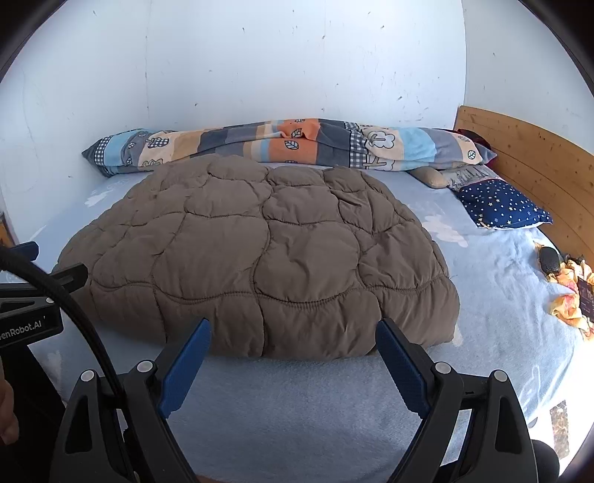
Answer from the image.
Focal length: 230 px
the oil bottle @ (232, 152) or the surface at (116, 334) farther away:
not found
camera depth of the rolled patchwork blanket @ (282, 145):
67.6 centimeters
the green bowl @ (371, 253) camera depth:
green bowl not visible
